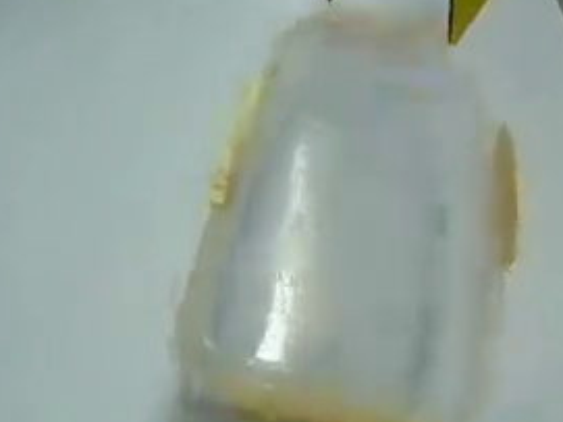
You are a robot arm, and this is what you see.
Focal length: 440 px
larger camera distance the spot at pixel (136, 377) or the spot at pixel (161, 38)	The spot at pixel (161, 38)
farther object (the spot at pixel (9, 329) | the spot at pixel (306, 71))	The spot at pixel (306, 71)
the spot at pixel (231, 173) to the spot at pixel (491, 242) straight line	5.9 inches
camera depth of the spot at pixel (555, 194)	10.0 inches
lens-to-spot at pixel (491, 242) distance	9.1 inches
the spot at pixel (231, 173) distance to camera	9.3 inches
